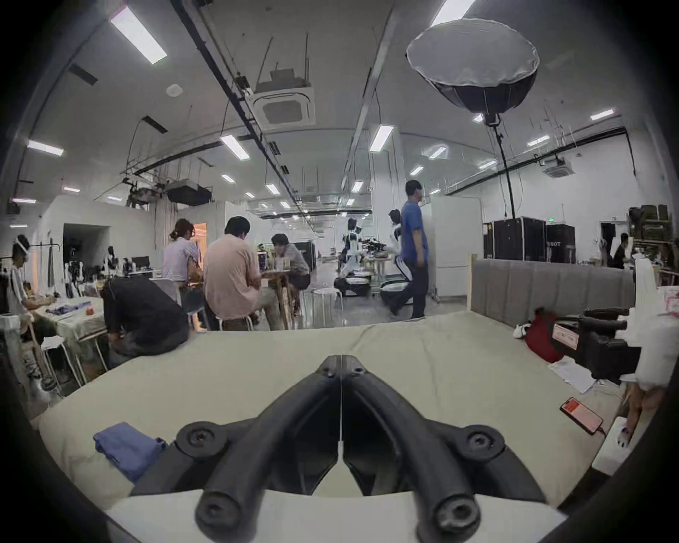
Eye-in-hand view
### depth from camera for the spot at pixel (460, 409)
That's 0.39 meters.

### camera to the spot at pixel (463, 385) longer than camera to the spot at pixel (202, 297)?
no

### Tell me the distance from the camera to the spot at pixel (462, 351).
It's about 0.69 meters away.

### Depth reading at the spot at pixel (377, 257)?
The camera is 4.00 meters from the spot at pixel (377, 257).

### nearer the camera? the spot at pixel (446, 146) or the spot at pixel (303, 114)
The spot at pixel (303, 114) is the nearer one.

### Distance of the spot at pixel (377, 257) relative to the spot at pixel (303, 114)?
My estimate is 3.01 meters.

